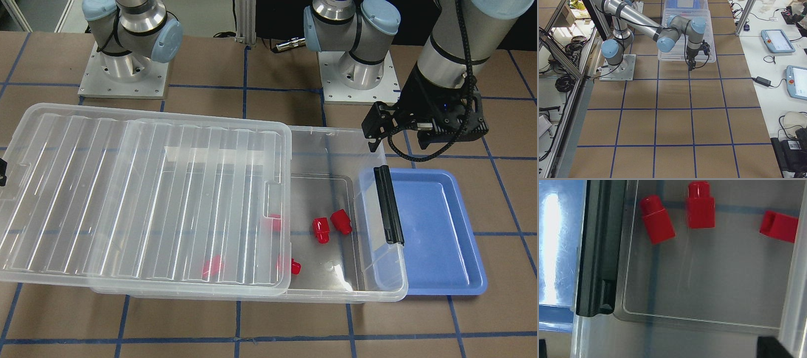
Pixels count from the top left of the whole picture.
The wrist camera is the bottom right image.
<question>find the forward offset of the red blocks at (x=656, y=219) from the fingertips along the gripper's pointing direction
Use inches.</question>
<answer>Around 10.3 inches to go.</answer>
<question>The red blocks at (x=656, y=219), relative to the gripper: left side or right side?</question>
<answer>Going by the photo, right.</answer>
